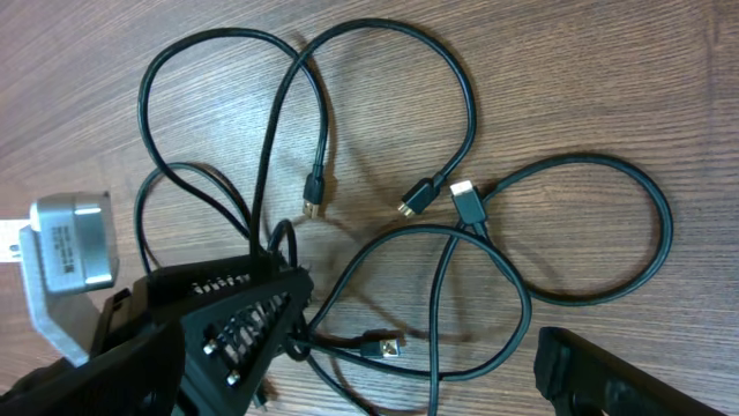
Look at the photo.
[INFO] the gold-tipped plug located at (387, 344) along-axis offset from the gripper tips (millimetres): 134
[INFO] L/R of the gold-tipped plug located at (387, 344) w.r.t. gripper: right
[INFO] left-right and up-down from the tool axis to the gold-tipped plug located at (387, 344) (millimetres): right by 15, down by 132
